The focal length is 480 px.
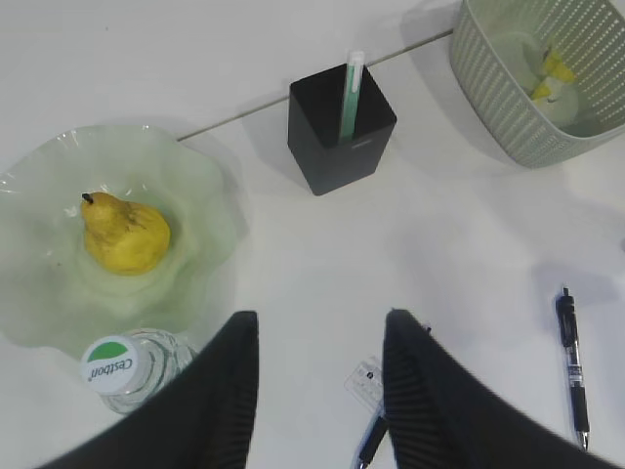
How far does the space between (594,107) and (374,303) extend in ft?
1.14

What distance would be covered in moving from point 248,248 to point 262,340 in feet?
0.30

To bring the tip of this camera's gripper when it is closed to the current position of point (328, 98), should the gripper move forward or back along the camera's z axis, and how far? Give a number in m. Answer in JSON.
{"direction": "forward", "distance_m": 0.306}

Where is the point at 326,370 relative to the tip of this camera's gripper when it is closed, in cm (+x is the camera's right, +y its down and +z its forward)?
(1.0, 10.8, 32.1)

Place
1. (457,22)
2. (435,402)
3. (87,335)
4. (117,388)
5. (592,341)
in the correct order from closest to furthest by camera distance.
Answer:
(435,402), (117,388), (87,335), (592,341), (457,22)

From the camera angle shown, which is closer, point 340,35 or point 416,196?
point 416,196

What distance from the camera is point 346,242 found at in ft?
1.60

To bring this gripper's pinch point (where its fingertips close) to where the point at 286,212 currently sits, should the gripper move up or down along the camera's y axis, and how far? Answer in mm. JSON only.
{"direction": "up", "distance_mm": 37}

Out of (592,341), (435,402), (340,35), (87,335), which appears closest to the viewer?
(435,402)

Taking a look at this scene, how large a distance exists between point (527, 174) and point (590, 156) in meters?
0.08

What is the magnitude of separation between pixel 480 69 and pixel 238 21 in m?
0.28

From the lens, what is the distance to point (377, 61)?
57.3 cm

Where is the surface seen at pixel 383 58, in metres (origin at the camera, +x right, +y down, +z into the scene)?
(0.083, -0.191, 0.575)

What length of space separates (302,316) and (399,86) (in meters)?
0.29

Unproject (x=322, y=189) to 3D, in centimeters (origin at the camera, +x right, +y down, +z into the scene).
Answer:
(1.0, -2.9, 48.7)

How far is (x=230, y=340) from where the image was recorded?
9.9 centimetres

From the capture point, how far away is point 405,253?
1.600 ft

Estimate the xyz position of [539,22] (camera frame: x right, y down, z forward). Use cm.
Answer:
(27.1, -23.4, 58.1)

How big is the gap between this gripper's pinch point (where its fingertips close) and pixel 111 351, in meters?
0.19

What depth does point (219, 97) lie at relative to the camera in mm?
538

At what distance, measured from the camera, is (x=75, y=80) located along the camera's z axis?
531mm

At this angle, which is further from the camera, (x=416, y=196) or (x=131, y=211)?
(x=416, y=196)

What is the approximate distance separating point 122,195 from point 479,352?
37.9cm

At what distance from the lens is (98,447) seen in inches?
2.58

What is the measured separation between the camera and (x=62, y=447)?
0.41m

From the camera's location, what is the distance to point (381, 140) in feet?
1.45
